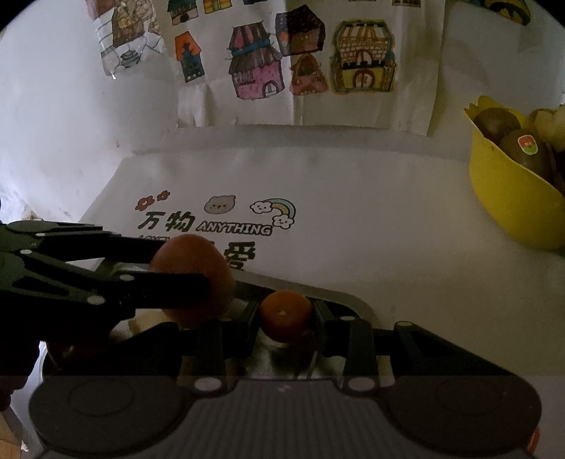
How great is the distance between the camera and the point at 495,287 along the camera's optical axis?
0.176 meters

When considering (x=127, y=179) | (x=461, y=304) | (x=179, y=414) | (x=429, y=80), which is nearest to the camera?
(x=179, y=414)

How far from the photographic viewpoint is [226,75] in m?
0.302

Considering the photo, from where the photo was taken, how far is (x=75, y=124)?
1.316 ft

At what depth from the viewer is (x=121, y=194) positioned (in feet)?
1.166

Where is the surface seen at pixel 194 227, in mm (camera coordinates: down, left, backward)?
(-20, 99, -277)

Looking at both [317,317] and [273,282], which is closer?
[317,317]

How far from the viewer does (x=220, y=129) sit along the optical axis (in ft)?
1.209

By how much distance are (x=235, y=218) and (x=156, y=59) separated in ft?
0.975

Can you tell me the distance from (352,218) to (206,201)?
6.80 inches

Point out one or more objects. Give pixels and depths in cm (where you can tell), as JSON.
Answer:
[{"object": "sticker", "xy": [526, 144]}, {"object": "light grey tray", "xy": [339, 294], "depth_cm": 18.7}, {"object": "tabletop", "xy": [370, 226], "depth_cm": 24.5}]

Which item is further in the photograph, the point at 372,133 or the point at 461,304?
the point at 372,133

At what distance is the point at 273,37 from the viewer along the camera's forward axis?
0.818 ft

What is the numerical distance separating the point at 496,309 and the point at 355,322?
173mm

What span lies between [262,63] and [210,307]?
12.15 inches

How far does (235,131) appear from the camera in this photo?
0.365 meters

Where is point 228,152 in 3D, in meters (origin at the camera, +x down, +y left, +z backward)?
(-0.144, 0.086, -0.378)

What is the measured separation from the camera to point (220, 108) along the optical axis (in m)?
0.339
